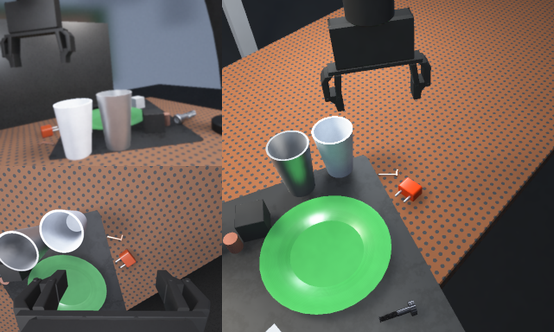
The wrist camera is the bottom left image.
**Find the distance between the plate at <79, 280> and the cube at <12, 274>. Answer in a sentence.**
That's roughly 14.4 cm.

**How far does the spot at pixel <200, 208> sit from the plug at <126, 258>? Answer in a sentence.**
They're about 18.8 cm apart.

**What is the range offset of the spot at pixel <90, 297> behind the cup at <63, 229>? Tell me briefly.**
Roughly 8.6 cm farther from the camera.

